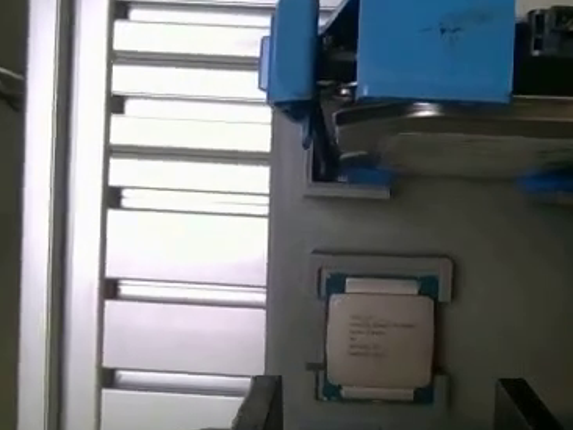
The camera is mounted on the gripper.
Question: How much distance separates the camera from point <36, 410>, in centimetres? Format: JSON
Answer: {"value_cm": 27.7}

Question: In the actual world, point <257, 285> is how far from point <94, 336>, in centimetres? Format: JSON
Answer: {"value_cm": 7.5}

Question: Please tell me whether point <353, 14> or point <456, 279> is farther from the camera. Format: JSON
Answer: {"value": "point <456, 279>"}

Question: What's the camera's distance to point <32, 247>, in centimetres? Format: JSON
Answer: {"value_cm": 27.4}

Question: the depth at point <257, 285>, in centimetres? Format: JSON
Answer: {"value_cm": 26.6}

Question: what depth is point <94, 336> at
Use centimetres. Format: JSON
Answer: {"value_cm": 27.5}

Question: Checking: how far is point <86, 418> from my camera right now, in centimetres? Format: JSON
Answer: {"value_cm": 27.7}

